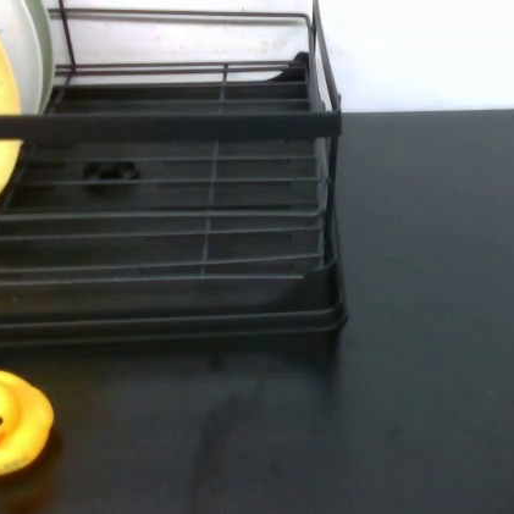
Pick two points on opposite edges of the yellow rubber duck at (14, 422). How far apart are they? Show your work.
True span ≈ 4.5 cm
Opposite edges: (14, 375), (14, 470)
Span in the image = 470 − 375 = 95 px
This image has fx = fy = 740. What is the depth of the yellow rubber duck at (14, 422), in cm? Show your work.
Distance = focal length × true span ÷ span in the image = 740 × 4.5 ÷ 95 = 35.1 cm
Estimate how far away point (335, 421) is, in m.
0.38
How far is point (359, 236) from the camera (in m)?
0.49
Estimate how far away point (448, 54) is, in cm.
62.8
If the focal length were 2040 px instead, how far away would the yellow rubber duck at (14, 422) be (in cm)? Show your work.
Distance = focal length × true span ÷ span in the image = 2040 × 4.5 ÷ 95 = 96.6 cm
